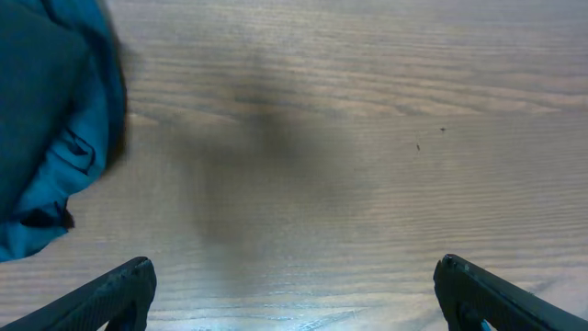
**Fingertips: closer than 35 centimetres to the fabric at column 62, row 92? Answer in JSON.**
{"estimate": true}

